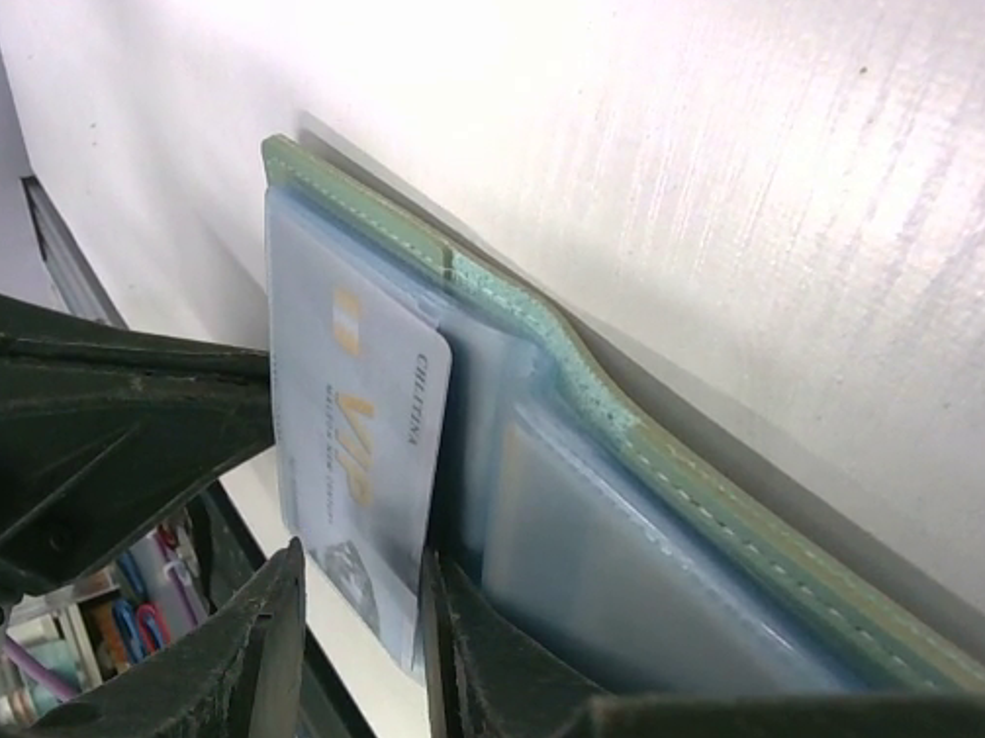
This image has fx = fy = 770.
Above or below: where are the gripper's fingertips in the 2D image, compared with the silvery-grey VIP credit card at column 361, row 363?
below
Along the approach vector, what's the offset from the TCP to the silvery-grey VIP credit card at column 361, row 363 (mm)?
19 mm
